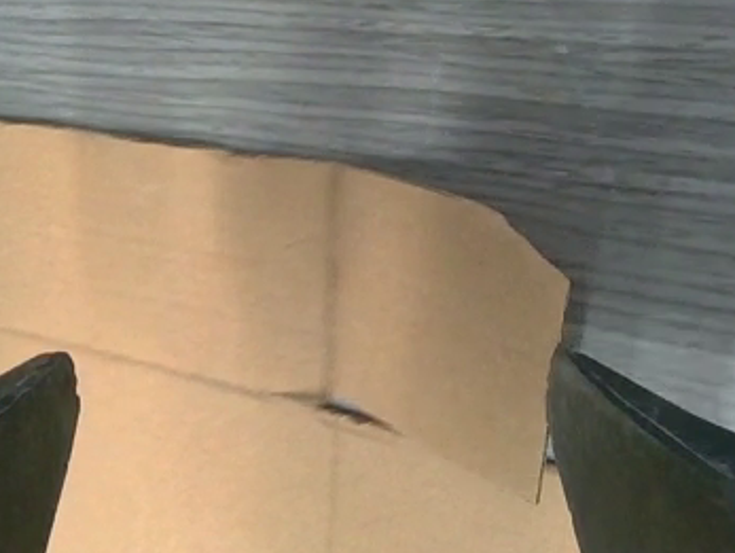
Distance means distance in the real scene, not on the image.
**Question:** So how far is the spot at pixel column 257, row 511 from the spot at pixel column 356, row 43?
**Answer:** 12.1 cm.

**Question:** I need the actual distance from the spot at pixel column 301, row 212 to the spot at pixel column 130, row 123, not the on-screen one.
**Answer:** 4.8 cm.

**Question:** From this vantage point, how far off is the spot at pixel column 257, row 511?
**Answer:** 21.6 cm.

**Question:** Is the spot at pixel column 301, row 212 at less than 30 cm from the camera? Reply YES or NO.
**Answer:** YES.

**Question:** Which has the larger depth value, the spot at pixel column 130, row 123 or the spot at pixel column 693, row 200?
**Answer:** The spot at pixel column 130, row 123.

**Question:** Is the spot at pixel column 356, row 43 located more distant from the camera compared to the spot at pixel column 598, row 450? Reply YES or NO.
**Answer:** YES.

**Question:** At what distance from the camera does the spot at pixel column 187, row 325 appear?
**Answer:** 20.6 cm.

